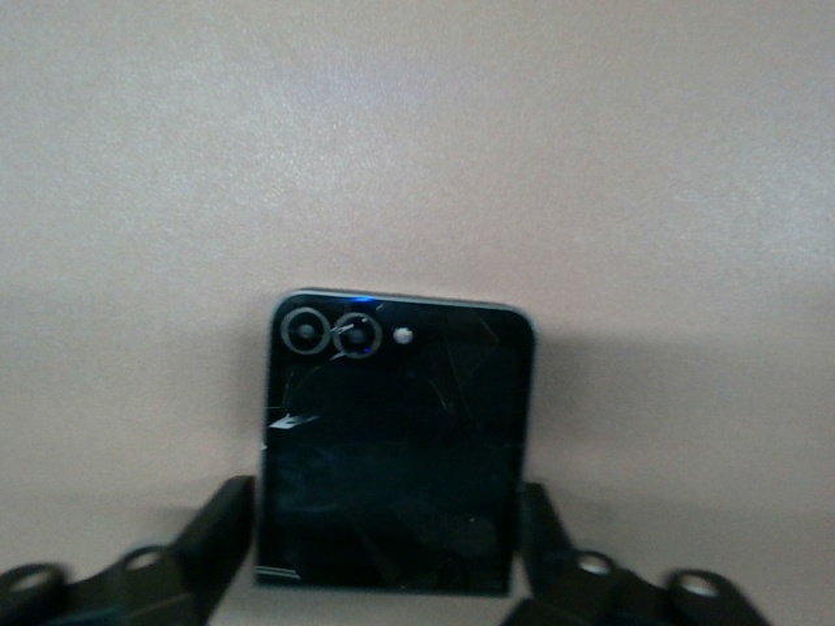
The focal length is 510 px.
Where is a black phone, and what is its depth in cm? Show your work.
Pixel: (395, 416)
Edges: (384, 588), (405, 298)
Size in the image = √((405 − 384)² + (588 − 298)²) = 291 px
Physical size ≈ 7.9 cm
Distance from the camera = focal length × physical size / size in the image = 510 × 7.9 / 291 = 13.8 cm
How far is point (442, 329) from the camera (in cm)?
13.3
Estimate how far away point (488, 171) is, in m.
0.144
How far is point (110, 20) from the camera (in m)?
0.135
